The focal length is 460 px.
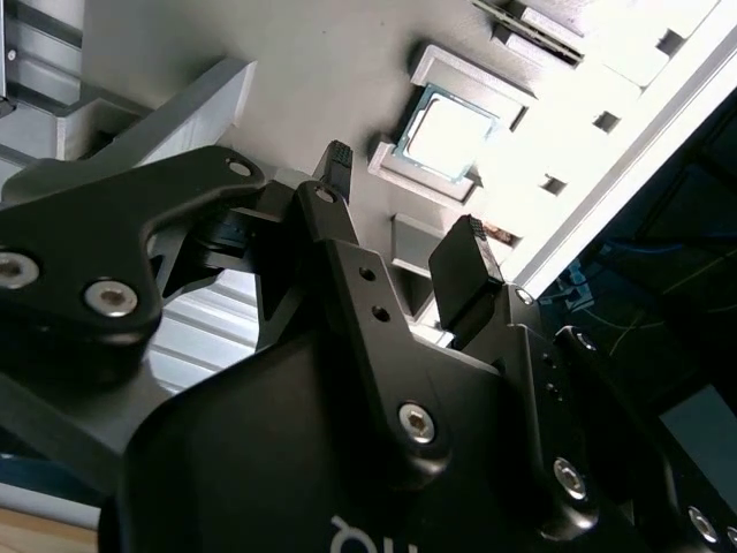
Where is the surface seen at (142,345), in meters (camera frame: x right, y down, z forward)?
(-0.032, 0.010, 0.066)

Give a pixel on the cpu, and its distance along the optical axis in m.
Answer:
(448, 137), 0.216 m

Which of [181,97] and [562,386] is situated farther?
[181,97]

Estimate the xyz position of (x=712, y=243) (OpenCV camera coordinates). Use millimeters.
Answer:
(910, -81, 1185)

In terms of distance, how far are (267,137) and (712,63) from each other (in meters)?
0.215

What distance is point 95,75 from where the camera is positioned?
0.719ft

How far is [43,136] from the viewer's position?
0.245m

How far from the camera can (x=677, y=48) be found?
20.8 cm

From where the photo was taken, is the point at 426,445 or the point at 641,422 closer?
the point at 426,445

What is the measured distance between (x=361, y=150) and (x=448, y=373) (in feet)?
0.555

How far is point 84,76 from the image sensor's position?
0.220m

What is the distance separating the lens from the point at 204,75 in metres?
0.182

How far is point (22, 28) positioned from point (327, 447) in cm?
25.8

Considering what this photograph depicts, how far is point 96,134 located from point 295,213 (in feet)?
0.554

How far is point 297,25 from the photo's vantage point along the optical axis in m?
0.202

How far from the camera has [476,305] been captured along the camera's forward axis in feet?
0.448

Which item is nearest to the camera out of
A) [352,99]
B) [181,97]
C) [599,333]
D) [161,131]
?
[161,131]

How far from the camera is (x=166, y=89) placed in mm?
221
